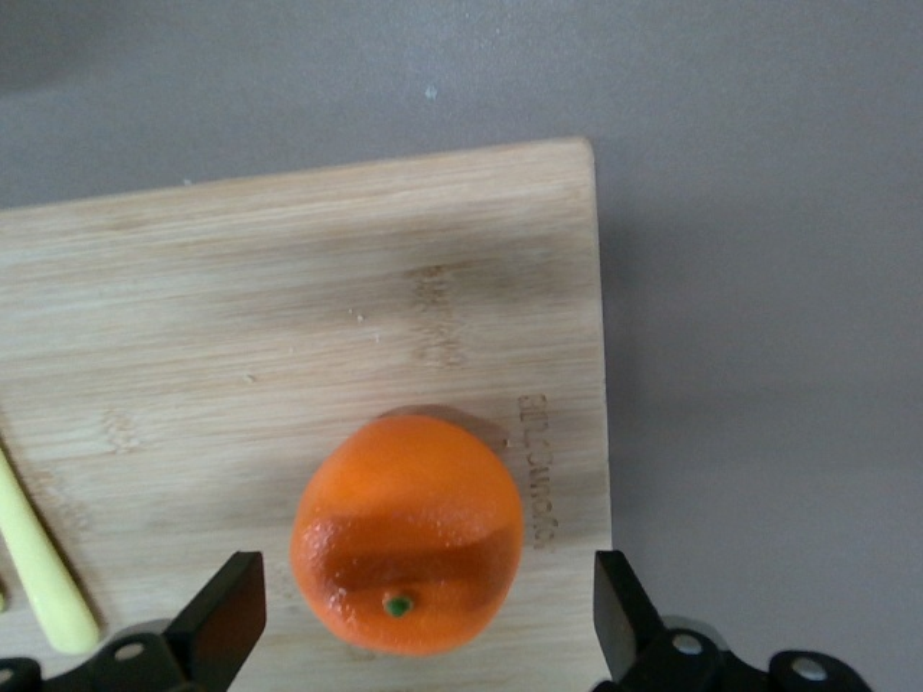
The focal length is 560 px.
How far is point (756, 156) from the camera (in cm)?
18.4
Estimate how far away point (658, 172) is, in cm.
18.6
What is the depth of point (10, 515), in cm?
21.3
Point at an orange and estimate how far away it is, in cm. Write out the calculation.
Pixel: (408, 532)
Endpoints: (379, 651), (437, 420)
Apparent size = √((437 − 379)² + (651 − 420)²) = 238 px
Real size ≈ 7.2 cm
Depth = focal length × real size / apparent size = 560 × 7.2 / 238 = 16.9 cm
